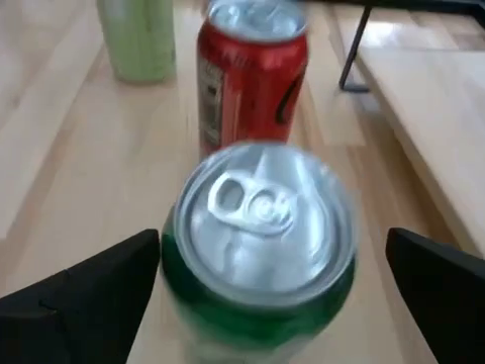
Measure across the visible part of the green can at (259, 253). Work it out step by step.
True size ≈ 5.8 cm
Edges: (162, 253), (356, 253)
Apparent size = 356 - 162 = 194 px
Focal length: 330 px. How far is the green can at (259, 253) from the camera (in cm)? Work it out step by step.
Distance = focal length * true size / apparent size = 330 * 5.8 / 194 = 9.9 cm
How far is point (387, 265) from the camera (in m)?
0.225
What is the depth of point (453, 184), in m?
0.216
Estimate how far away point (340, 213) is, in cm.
9.9
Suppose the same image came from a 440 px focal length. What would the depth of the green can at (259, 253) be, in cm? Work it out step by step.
Distance = focal length * true size / apparent size = 440 * 5.8 / 194 = 13.2 cm
